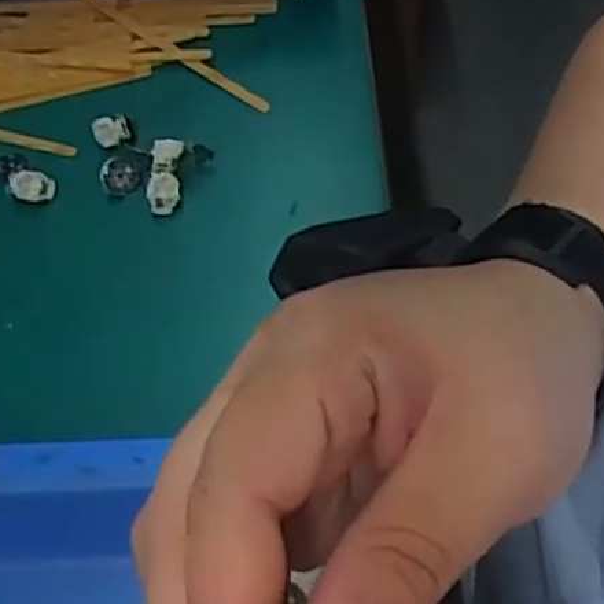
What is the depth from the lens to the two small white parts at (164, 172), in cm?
37.5
